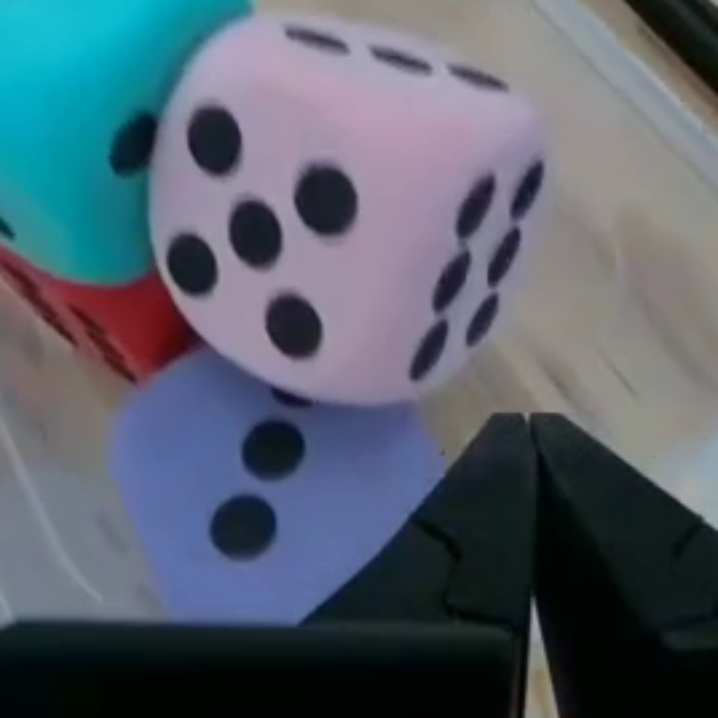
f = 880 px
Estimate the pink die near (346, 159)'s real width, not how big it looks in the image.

Something like 10 cm.

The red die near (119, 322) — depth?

It's about 26 cm away.

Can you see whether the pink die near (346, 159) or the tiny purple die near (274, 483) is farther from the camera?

The tiny purple die sits farther back.

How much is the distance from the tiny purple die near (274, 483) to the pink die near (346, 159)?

Approximately 9 cm.

